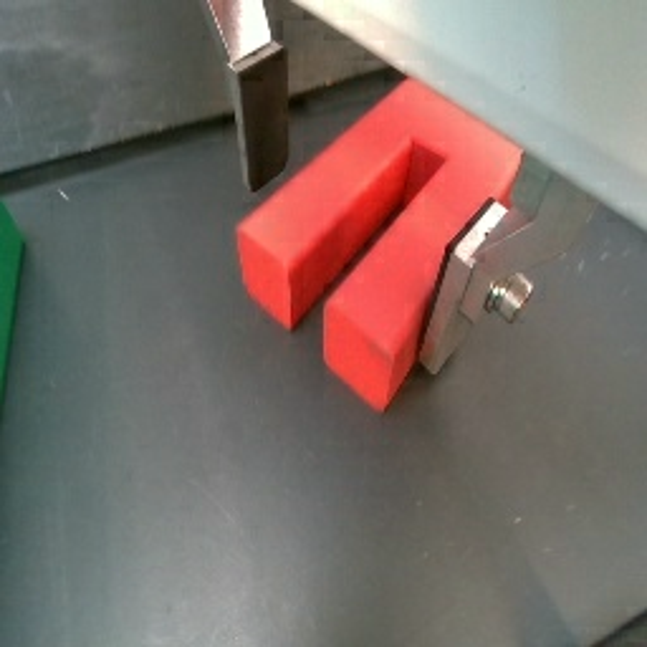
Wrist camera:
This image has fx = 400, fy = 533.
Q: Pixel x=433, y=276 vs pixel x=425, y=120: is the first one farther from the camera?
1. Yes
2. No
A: 2
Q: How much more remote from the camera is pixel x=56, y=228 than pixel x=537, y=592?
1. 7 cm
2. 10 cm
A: 1
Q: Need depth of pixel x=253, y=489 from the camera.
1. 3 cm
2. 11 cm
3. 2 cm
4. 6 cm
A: 2
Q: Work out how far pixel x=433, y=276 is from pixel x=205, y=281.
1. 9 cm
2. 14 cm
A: 1
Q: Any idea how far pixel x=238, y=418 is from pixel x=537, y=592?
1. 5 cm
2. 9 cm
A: 2
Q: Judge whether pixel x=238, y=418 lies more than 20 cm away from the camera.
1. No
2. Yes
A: 1
